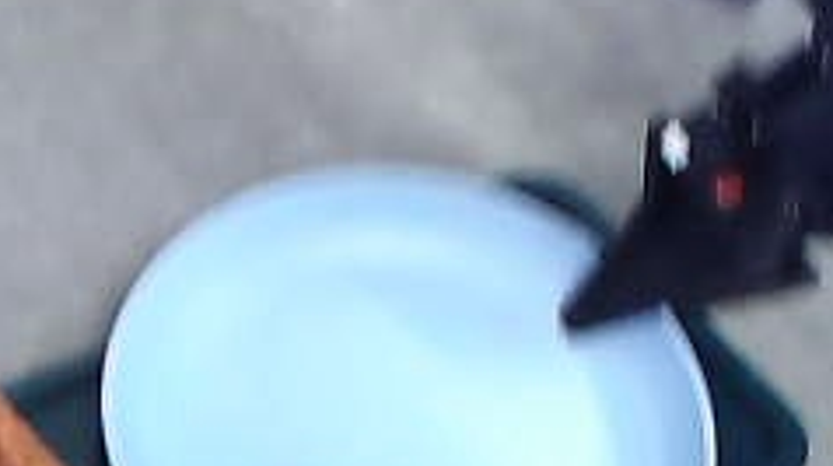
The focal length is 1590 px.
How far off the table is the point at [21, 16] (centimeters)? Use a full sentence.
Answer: Measured up from the table, the point at [21, 16] is at 0 cm.
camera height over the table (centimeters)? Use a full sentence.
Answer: The camera is 44 cm above the table.
